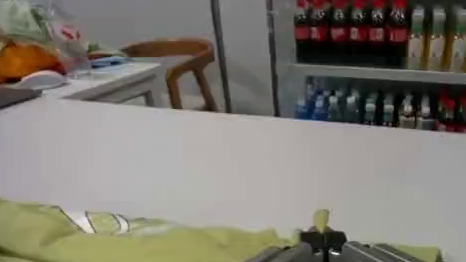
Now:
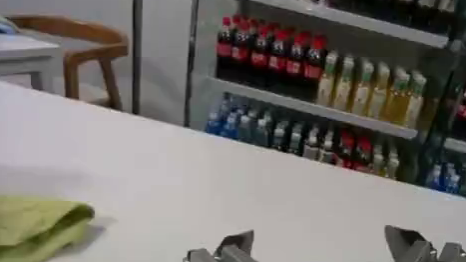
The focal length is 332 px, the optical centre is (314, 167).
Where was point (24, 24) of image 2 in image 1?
[134, 52]
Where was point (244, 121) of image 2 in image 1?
[333, 102]
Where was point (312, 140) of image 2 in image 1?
[408, 109]
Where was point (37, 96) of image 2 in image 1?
[151, 113]
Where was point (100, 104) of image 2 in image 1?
[200, 110]
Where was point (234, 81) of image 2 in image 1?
[317, 63]
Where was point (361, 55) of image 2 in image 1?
[453, 2]
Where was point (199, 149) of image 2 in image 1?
[301, 139]
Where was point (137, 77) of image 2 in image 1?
[226, 79]
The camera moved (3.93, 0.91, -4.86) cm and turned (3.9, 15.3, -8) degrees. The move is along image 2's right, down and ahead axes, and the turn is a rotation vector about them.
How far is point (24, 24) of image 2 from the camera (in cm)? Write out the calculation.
Same point in image 1: (134, 52)
Lens distortion: small
With the camera's turn undone = (134, 52) rotated by (-3.9, -15.3, 8) degrees = (25, 22)
Parallax in y = 22 - 24 = -2 px, too small to triangulate
Depth by eye: about 157.8 cm
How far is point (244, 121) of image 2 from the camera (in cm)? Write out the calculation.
Same point in image 1: (333, 102)
Lens distortion: small
With the camera's turn undone = (333, 102) rotated by (-3.9, -15.3, 8) degrees = (251, 121)
Parallax in x = 251 - 244 = 7 px, too small to triangulate
Depth by eye: about 138.7 cm
